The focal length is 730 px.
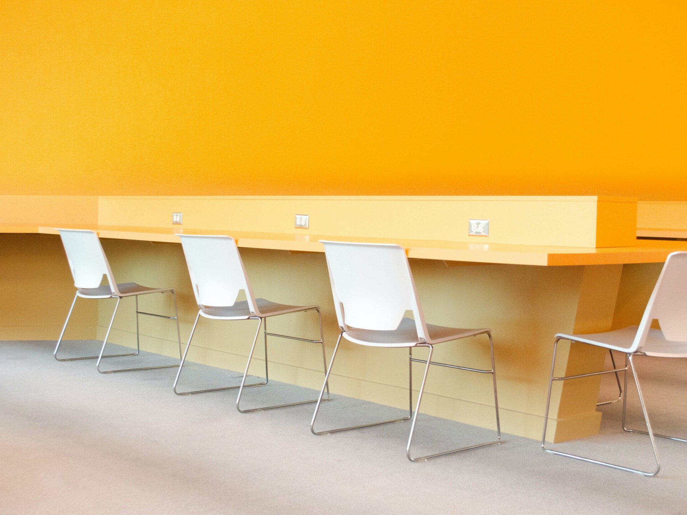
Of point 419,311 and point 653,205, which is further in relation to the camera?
point 653,205

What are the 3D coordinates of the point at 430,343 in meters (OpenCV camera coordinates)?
(0.28, 0.27, 2.30)

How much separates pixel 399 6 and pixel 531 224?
3.52 m

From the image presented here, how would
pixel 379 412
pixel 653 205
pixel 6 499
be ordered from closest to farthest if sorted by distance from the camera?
pixel 6 499, pixel 379 412, pixel 653 205

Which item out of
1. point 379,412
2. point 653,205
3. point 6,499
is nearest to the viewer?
point 6,499

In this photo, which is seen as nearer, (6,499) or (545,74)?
(6,499)

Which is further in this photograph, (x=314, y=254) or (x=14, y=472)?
(x=314, y=254)

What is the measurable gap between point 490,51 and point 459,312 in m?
3.48

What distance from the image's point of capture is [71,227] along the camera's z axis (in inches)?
168

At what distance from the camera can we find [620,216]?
8.43 feet

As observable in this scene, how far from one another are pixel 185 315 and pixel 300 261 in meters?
0.96

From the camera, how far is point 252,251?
148 inches

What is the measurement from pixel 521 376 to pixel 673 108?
4190 millimetres

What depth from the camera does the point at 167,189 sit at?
5.76 meters

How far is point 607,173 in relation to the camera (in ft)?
19.3

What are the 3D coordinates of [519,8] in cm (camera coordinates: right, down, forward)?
(138, -196, 573)

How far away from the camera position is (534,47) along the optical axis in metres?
5.75

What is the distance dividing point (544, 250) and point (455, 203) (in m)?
0.74

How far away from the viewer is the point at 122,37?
5482mm

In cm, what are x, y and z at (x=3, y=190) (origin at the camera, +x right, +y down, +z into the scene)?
(-250, -50, 541)

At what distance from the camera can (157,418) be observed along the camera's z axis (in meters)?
2.80

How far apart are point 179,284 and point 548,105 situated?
10.9ft

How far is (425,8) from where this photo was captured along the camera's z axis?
5.68m
